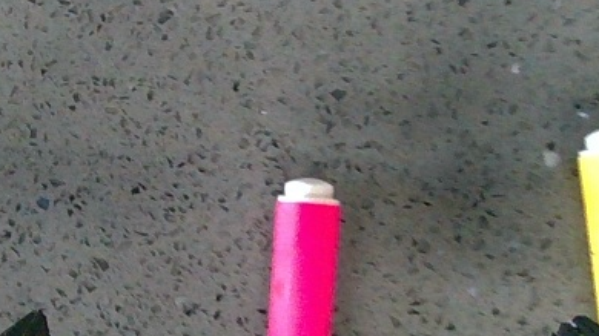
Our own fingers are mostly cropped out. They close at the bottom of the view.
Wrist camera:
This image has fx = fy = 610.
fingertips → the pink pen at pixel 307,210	4.9 centimeters
